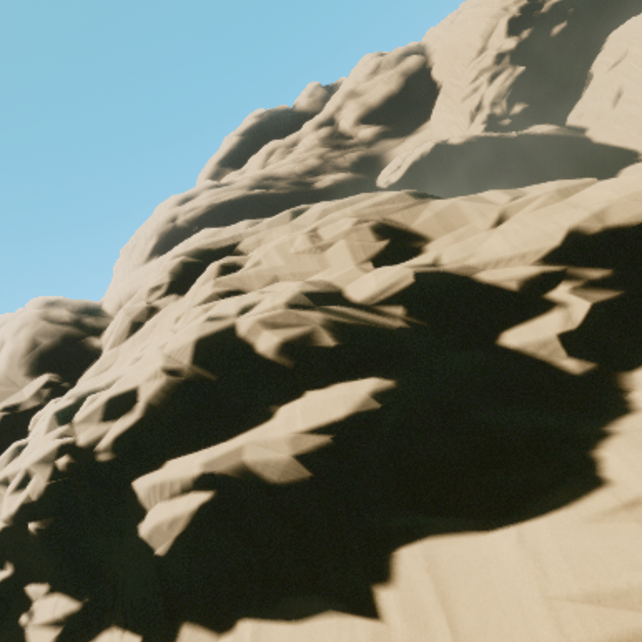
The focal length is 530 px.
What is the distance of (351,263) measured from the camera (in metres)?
14.9

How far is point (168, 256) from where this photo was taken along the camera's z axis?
20304 millimetres

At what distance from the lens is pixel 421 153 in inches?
2446

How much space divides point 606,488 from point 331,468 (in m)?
4.04

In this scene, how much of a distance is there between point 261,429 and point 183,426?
219 centimetres

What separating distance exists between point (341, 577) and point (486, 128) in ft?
210

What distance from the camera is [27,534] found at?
1188cm

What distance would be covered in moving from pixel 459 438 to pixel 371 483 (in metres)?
1.71

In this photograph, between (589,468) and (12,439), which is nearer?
(589,468)

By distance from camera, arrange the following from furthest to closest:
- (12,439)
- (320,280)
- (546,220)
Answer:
(12,439)
(320,280)
(546,220)

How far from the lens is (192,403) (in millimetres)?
11618

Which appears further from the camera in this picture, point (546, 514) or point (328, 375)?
point (328, 375)

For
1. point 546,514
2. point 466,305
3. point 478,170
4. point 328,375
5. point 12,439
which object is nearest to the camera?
point 546,514

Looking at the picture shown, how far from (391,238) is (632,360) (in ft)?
22.9

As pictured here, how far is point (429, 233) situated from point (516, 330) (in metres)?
4.80

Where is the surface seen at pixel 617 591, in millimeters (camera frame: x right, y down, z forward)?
(3180, 2936, 6377)

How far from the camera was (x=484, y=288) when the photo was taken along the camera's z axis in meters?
12.1

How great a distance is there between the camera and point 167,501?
10204mm

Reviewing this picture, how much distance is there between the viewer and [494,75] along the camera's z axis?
65.5 metres

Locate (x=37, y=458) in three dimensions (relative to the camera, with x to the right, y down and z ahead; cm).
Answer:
(-685, 330, 1216)

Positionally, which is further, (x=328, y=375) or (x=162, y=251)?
(x=162, y=251)

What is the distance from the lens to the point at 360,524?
29.8 ft

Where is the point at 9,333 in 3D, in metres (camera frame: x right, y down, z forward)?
(-13.73, 0.55, 21.87)
